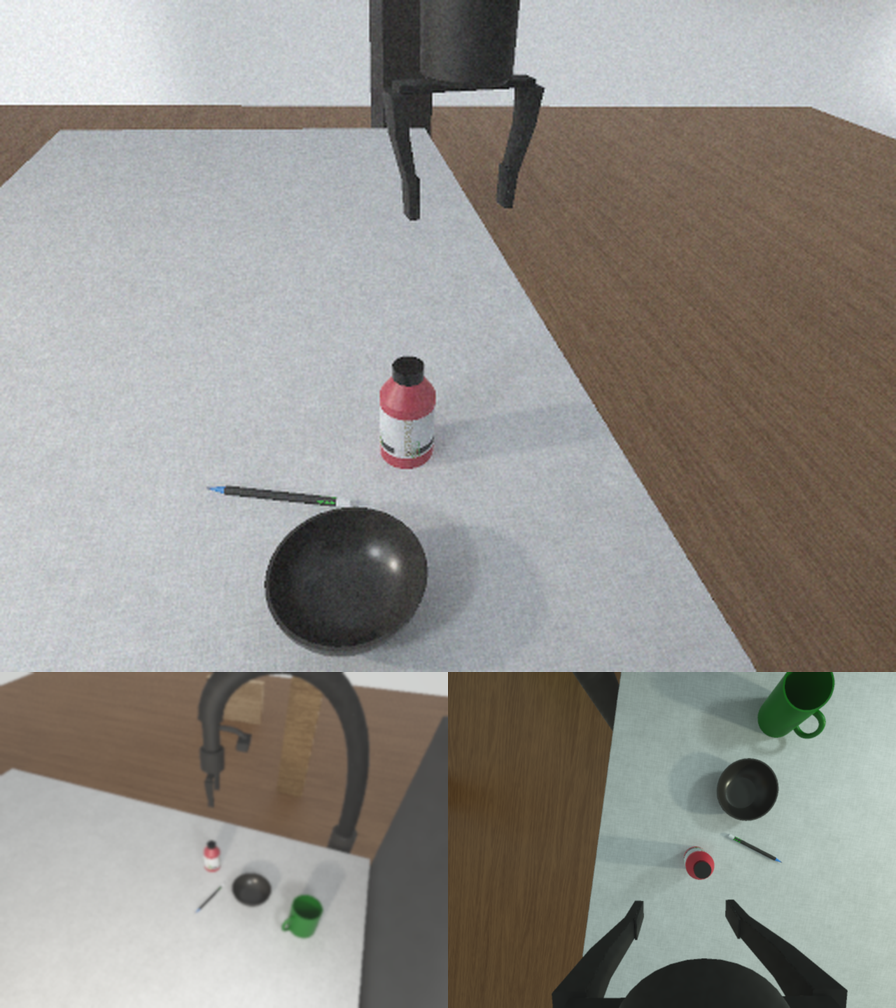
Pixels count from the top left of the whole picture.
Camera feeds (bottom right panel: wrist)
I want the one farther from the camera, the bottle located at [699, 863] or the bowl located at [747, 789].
The bowl is further away.

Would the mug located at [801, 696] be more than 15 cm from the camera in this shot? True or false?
True

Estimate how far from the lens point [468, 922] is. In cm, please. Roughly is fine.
129 cm or so.

